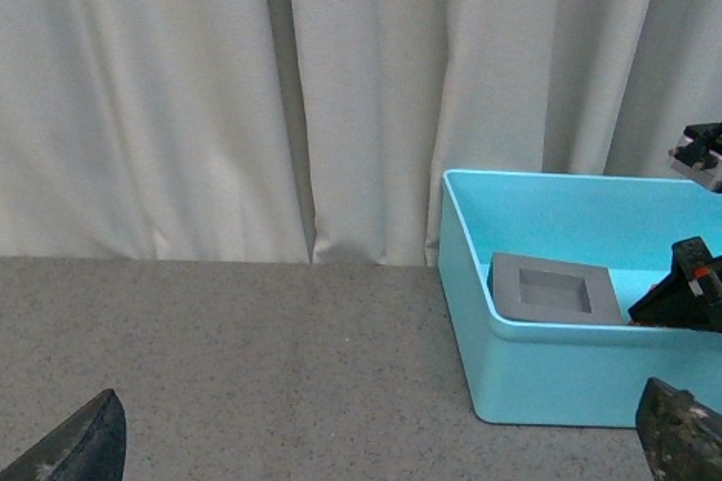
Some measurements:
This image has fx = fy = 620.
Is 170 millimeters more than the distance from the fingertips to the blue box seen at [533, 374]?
nope
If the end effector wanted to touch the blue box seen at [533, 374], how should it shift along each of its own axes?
140 millimeters to the right, 193 millimeters down and 258 millimeters forward
